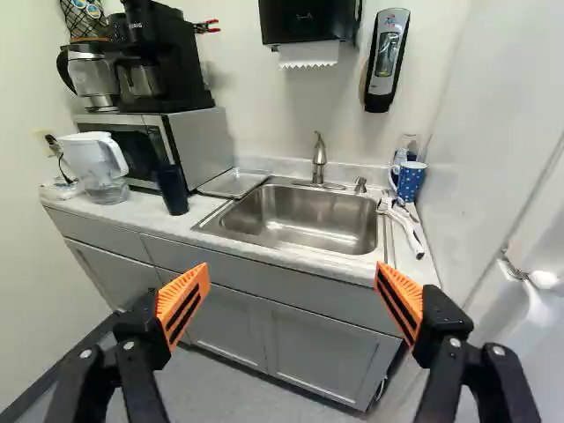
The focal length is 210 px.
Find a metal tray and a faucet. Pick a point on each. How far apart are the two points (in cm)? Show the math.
Metal tray: pixel (233, 184), depth ≈ 95.3 cm
Faucet: pixel (320, 156), depth ≈ 91.2 cm
Difference across the image ≈ 40.3 cm
Depth difference = 95.3 - 91.2 = 4.1 cm
Straight-line distance = √(difference across the image² + depth difference²) = √(40.3² + 4.1²) = 40.5 cm
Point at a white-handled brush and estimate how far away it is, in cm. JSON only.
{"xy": [384, 204], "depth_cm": 76.5}
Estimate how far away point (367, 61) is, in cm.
75.8
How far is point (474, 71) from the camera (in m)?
0.483
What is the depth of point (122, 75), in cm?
77.3
